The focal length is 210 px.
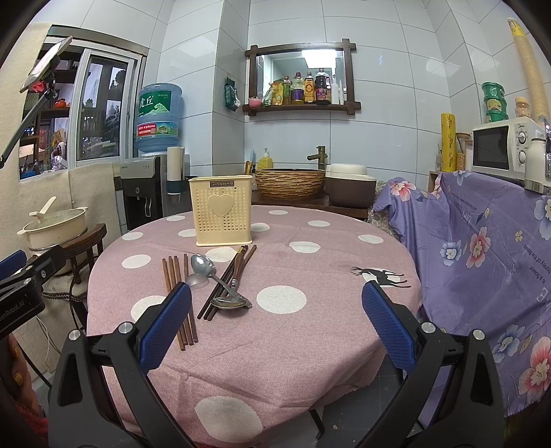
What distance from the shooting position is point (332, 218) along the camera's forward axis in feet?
2.358

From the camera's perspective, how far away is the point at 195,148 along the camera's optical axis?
3.572 feet

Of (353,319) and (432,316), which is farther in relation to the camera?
(432,316)

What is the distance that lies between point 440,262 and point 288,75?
4.637ft

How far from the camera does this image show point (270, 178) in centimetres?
99.1

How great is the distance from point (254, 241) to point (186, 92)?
1074 millimetres

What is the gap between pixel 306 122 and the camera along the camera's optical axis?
125.9 cm

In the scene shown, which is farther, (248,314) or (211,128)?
(211,128)

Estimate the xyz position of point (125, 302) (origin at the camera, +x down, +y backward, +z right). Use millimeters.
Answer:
(122, -247, -229)

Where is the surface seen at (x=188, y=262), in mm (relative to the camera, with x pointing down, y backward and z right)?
(79, -392, -175)

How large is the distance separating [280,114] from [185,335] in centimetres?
138.7

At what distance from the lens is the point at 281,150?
1.353 meters

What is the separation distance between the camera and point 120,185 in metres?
0.964

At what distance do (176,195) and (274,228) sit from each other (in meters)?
0.630

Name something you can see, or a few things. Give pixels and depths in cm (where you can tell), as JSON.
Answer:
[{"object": "basin", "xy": [289, 183], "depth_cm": 96.8}, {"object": "microwave", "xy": [499, 148]}, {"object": "cream perforated utensil holder", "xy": [221, 216], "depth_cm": 46.3}, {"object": "table", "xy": [310, 345], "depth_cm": 20.6}]

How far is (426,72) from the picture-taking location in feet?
2.905

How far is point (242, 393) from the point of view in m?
0.151

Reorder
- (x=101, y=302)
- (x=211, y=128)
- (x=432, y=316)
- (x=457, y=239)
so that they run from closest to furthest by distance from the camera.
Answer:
(x=101, y=302) < (x=432, y=316) < (x=457, y=239) < (x=211, y=128)
